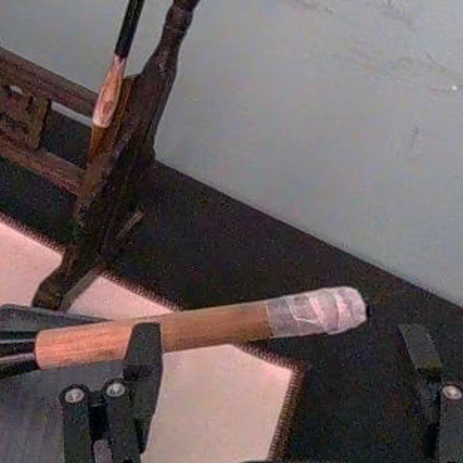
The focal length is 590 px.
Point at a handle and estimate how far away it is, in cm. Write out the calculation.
Position in the image: (331, 311)
Opposite edges: (35, 347), (365, 306)
Apparent size = √((365 - 35)² + (347 - 306)²) = 333 px
Physical size ≈ 11.3 cm
Distance from the camera = focal length × physical size / apparent size = 590 × 11.3 / 333 = 20.0 cm
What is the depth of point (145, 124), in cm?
29.4
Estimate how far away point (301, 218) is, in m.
0.481
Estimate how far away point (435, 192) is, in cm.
44.4
